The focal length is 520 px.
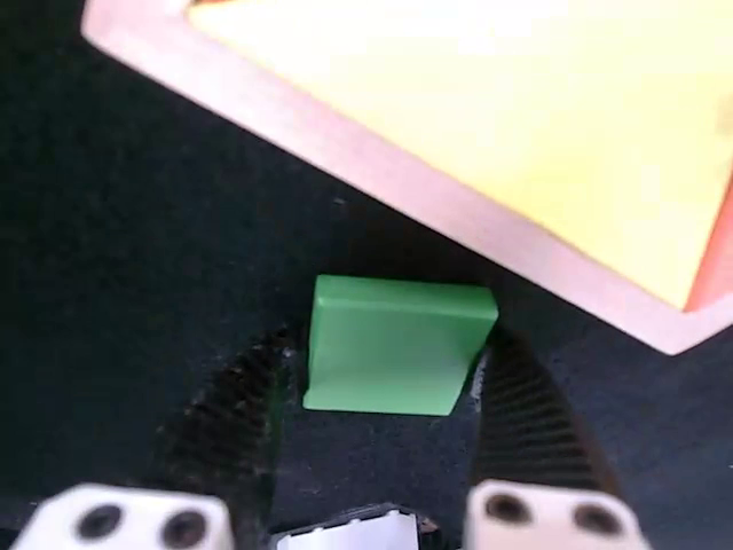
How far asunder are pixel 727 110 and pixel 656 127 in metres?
0.011

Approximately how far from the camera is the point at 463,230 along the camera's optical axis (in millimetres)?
96

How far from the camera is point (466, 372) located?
11.7 centimetres

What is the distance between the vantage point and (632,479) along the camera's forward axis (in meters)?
0.175

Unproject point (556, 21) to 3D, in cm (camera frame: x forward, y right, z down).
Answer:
(7.4, 2.8, -3.5)

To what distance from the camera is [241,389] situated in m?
0.102

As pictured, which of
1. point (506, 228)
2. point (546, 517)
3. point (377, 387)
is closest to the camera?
point (546, 517)

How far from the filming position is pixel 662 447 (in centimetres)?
15.9

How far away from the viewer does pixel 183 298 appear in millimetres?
108

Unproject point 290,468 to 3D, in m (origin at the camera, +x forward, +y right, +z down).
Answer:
(0.163, -0.022, 0.063)

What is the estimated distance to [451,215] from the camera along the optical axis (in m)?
0.094

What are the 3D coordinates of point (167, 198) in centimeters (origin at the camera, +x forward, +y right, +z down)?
(9.0, -3.3, -1.2)

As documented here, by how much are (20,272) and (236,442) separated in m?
0.055

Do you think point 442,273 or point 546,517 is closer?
point 546,517

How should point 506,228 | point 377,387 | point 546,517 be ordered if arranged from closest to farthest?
1. point 546,517
2. point 506,228
3. point 377,387

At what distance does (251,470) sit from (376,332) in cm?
3.6

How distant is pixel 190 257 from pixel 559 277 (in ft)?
0.240

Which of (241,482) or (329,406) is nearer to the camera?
(241,482)

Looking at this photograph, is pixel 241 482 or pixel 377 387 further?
pixel 377 387

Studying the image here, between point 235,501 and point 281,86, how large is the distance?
0.063 m

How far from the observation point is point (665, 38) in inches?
2.98

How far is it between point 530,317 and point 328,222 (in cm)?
5.4

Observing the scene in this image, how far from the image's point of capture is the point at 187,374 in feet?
0.414
